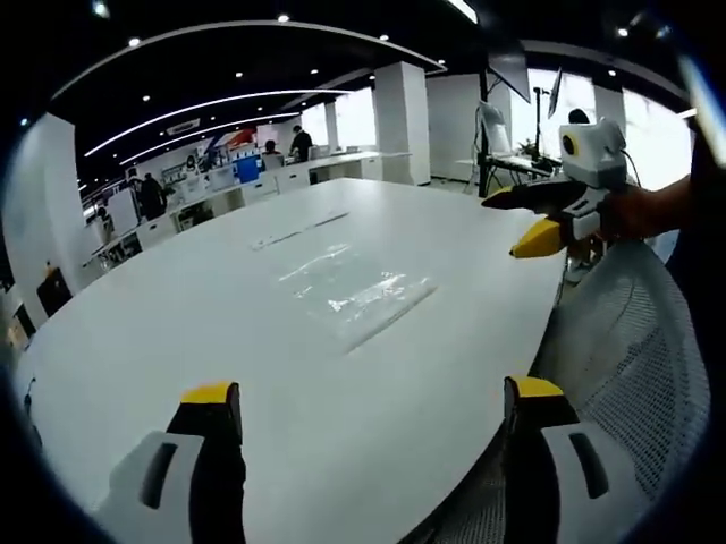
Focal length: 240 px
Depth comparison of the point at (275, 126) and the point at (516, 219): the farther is the point at (275, 126).
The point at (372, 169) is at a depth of 2.86 m.
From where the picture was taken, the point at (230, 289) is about 0.39 m away.
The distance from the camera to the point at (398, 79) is 2.84 m.
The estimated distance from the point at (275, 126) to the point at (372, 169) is 4.00 m.
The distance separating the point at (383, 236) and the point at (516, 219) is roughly 0.41 m.
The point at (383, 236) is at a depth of 0.54 m.
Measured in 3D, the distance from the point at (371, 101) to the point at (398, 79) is 1.29 m.
